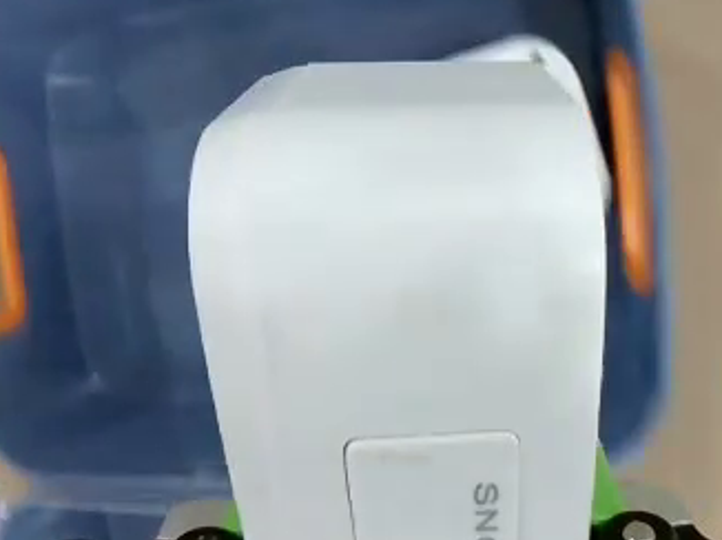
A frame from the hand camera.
1. How far would I have to move to get from the spot at pixel [650, 244] to the spot at pixel [173, 169] in a straight line (centimeters)? No need to be exact.
22 cm.
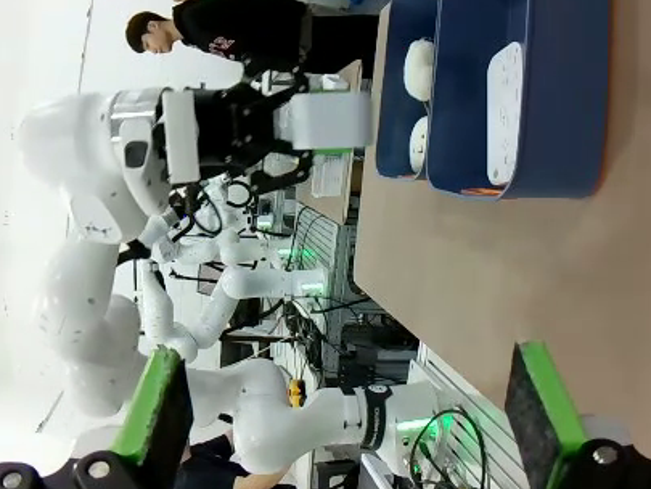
2. How far would I have to move to get from the spot at pixel [529, 164] to the spot at pixel [90, 140] in a straight line (centimeters)? No need to be exact.
41 cm.
